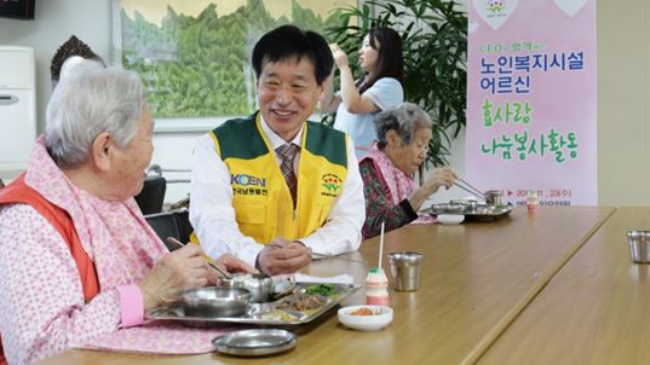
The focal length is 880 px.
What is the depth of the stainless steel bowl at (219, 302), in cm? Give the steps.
Edges: (179, 301), (250, 301)
Physical size ~ 13.0 cm
Size in pixels = 250 - 179 = 71 px
Distance = focal length * physical size / size in pixels = 880 * 13.0 / 71 = 161.1 cm
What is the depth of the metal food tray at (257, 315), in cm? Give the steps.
Edges: (158, 321), (359, 287)
Physical size ~ 37.4 cm
Size in pixels = sqrt((359 - 158)**2 + (321 - 287)**2) = 204 px
Distance = focal length * physical size / size in pixels = 880 * 37.4 / 204 = 161.3 cm
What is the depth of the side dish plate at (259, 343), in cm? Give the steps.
Edges: (212, 342), (296, 342)
Physical size ~ 13.9 cm
Size in pixels = 296 - 212 = 84 px
Distance = focal length * physical size / size in pixels = 880 * 13.9 / 84 = 145.6 cm
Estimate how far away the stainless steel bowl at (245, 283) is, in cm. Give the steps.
Edges: (221, 279), (268, 300)
Physical size ~ 10.3 cm
Size in pixels = sqrt((268 - 221)**2 + (300 - 279)**2) = 51 px
Distance = focal length * physical size / size in pixels = 880 * 10.3 / 51 = 177.7 cm
